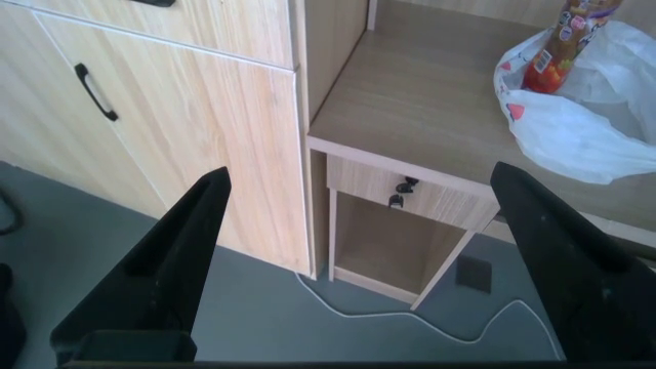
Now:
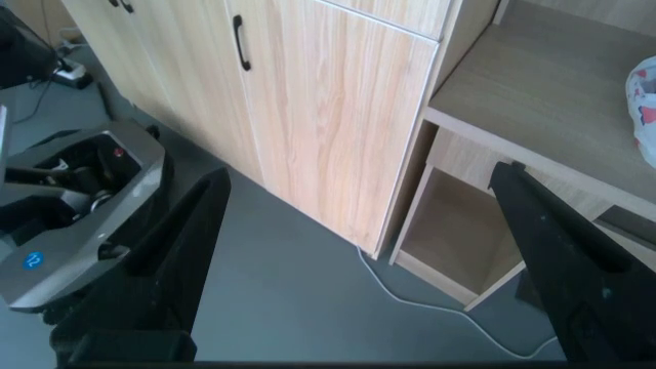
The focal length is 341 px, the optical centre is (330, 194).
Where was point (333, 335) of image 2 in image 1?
out of view
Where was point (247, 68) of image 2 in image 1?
[113, 117]
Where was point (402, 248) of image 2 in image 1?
[336, 265]
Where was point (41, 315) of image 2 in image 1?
out of view
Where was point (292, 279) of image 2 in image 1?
[231, 321]
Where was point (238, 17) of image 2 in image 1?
[80, 66]
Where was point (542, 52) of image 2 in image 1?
[419, 53]
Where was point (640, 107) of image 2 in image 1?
[507, 104]
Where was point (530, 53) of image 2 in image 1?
[407, 56]
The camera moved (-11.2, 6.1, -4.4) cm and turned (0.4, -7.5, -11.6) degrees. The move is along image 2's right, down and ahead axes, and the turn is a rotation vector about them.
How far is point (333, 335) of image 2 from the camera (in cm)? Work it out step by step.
Same point in image 1: out of view, so can't triangulate
Depth ~ 102.2 cm
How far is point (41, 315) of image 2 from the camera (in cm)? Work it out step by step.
Same point in image 1: out of view, so can't triangulate
Depth ~ 99.5 cm
